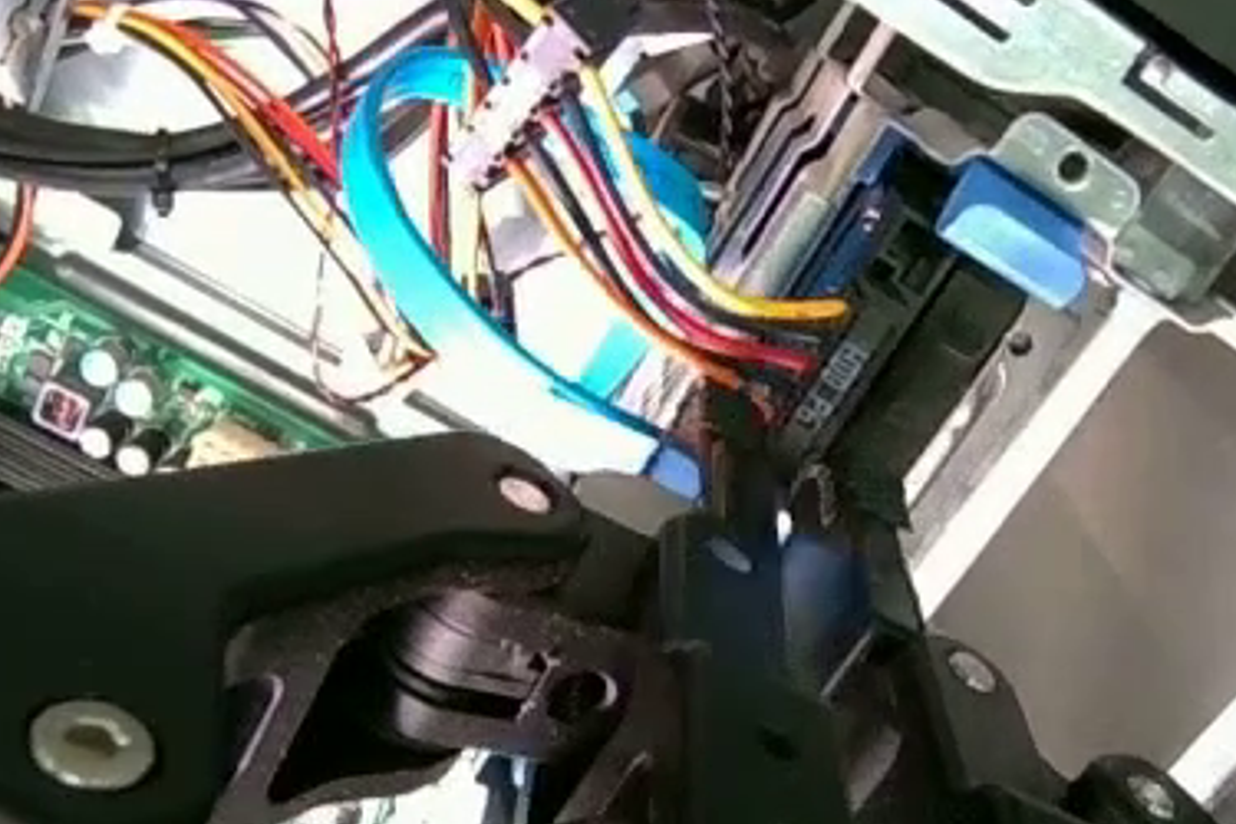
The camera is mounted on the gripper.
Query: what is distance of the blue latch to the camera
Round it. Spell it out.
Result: fourteen centimetres
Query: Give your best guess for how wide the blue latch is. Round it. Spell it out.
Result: one centimetre
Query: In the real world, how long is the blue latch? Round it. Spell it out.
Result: two centimetres
